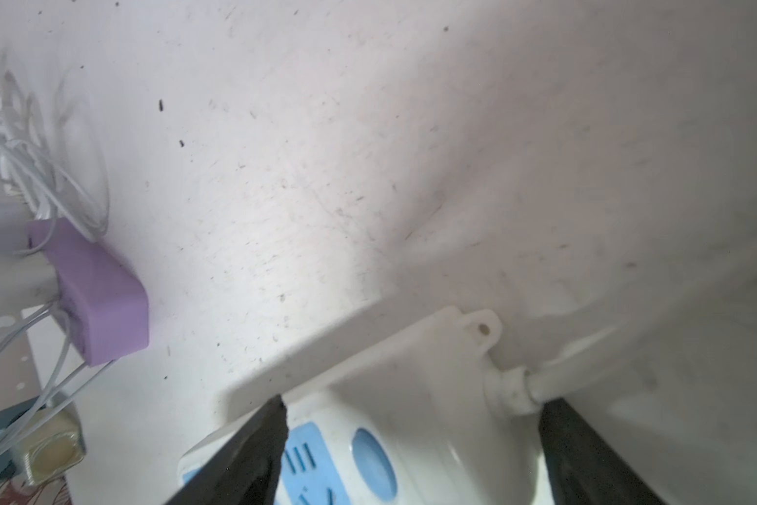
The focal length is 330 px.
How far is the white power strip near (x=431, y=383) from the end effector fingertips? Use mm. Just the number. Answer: 15
